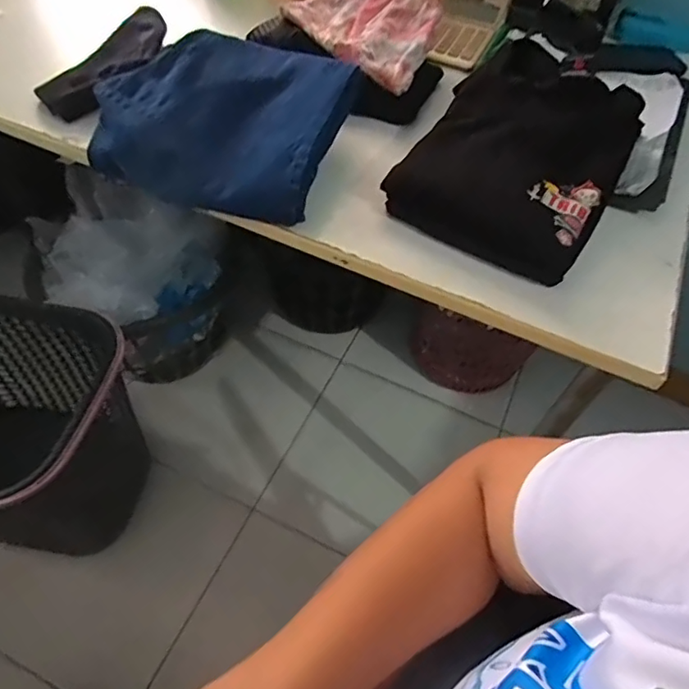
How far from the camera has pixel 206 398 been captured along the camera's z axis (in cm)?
115.5

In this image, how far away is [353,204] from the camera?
0.57 m

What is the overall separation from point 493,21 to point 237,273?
707 mm

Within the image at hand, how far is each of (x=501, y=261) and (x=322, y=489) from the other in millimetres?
708

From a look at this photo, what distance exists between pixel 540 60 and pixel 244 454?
33.62 inches

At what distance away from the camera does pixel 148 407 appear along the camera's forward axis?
1064 millimetres

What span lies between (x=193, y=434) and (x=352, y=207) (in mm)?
690

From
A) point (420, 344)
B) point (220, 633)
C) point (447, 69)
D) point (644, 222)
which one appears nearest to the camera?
point (644, 222)

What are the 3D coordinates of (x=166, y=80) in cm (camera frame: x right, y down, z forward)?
(-18.4, -27.4, 56.0)

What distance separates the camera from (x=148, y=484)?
1006 mm

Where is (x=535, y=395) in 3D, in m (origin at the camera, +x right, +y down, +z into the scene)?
(0.395, 0.106, 1.118)

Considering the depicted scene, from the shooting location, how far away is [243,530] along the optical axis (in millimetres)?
1010

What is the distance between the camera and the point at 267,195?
20.59 inches

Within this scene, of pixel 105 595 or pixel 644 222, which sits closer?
pixel 644 222

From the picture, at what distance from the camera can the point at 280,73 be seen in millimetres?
596

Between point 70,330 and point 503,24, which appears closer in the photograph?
point 503,24

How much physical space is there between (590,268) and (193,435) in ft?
2.70

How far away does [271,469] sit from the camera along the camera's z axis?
3.610ft

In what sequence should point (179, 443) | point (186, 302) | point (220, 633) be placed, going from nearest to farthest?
point (220, 633) → point (186, 302) → point (179, 443)

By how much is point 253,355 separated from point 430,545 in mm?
948

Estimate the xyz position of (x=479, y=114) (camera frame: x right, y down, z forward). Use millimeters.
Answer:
(150, -256, 601)

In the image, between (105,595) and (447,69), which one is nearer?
(447,69)

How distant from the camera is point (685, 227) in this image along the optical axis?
1.852ft
